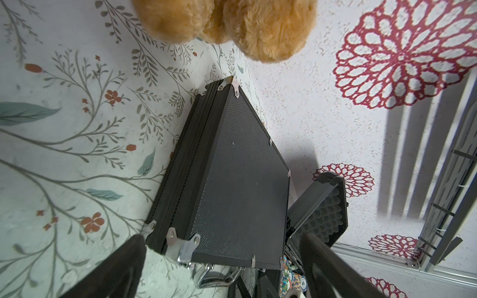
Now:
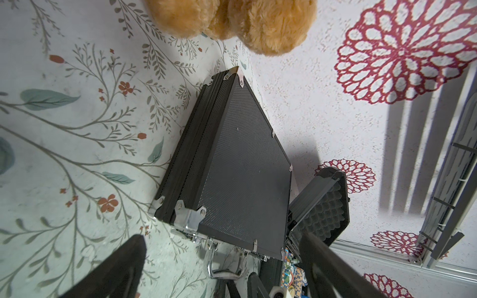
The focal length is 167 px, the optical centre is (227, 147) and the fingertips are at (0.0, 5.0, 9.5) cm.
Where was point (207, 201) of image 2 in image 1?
[201, 226]
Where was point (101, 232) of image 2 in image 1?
[85, 254]
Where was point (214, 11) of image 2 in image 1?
[208, 15]
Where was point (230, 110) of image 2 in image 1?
[225, 124]
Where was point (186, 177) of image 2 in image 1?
[178, 201]
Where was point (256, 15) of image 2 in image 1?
[252, 20]
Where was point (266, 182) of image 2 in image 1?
[263, 191]
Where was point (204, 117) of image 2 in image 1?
[198, 132]
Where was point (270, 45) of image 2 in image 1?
[267, 52]
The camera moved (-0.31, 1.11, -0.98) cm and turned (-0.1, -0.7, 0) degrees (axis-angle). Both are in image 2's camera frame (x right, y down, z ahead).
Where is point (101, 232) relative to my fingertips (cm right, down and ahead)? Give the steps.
In image 1: (85, 254)
Lens distortion: small
Without the rotation = (85, 254) rotated by (0.1, 0.7, 0) degrees = (89, 253)
Parallax in y = 253 - 232 = 21 px
Pixels from centre = 253 - 147 = 106 px
Depth = (focal length · move down - pixels from centre · move ahead) / parallax = (167 · 1.11 - 106 · (-0.98)) / 21 = (185.37 - (-103.88)) / 21 = 289.25 / 21 = 13.8 cm
Right of the camera ≈ -10.3 cm
Down from the camera ≈ 6.5 cm
Offset = (right, down, depth) - fingertips = (-10.3, 6.5, 13.8) - (0.0, 5.0, 9.5) = (-10.3, 1.5, 4.3) cm
Would the fingertips close on that exact spot? no
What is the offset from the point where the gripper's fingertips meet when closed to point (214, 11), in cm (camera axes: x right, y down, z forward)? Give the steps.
In image 1: (208, 15)
Lens distortion: small
Without the rotation = (208, 15) rotated by (0.1, 0.7, 0) degrees = (210, 15)
Parallax in x = 210 - 214 = -4 px, too small to triangulate
Depth by eye ≈ 17.8 cm
Right of the camera ≈ -1.4 cm
Down from the camera ≈ -13.6 cm
Offset = (right, down, depth) - fingertips = (-1.4, -13.6, 17.8) - (0.0, 5.0, 9.5) = (-1.4, -18.6, 8.3) cm
Would the fingertips close on that exact spot? no
